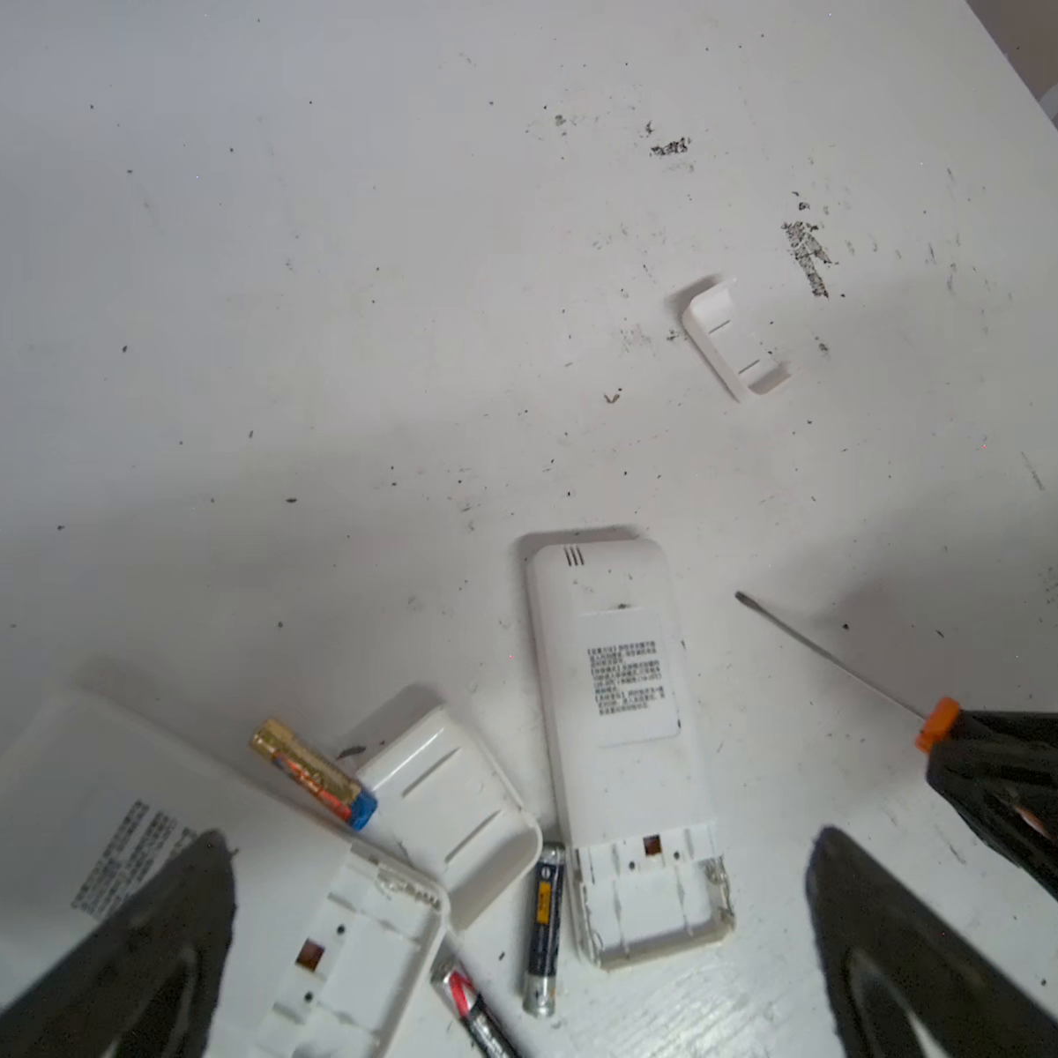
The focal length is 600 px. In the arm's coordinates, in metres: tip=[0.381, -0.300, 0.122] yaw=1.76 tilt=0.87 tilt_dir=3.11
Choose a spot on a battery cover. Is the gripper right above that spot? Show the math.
Battery cover: at (443, 806)
Where the gripper would land: (427, 813)
Error right in the picture ≈ 0.004 m
Error up in the picture ≈ 0.002 m
Picture right, in the arm's axes = (cos(yaw), sin(yaw)) = (cos(1.76), sin(1.76)) = (-0.188, 0.982)
Picture up, in the arm's axes = (-sin(yaw), cos(yaw)) = (-0.982, -0.188)
Move = error right × picture right + error up × picture up = 0.004 × (-0.188, 0.982) + 0.002 × (-0.982, -0.188) = (-0.003, 0.004) m
New position = tip + move = (0.381, -0.300) + (-0.003, 0.004) = (0.378, -0.296) m
Length of the move = √((-0.003)² + 0.004²) = 0.005 m
Lined up (within 0.02 m)? 0.005 < 0.02, so yes
